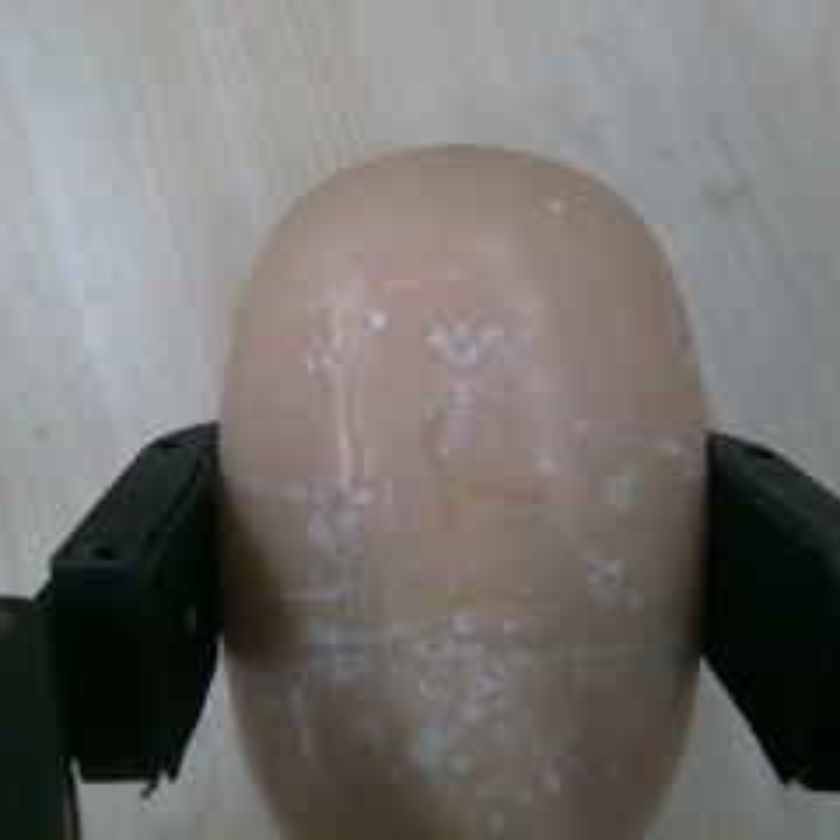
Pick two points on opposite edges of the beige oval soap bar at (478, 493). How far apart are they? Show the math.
True size ≈ 5.2 cm
Edges: (222, 493), (705, 493)
Size in the image = 705 - 222 = 483 px
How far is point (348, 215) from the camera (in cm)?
8.0
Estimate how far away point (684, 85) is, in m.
0.126
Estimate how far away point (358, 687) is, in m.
0.073
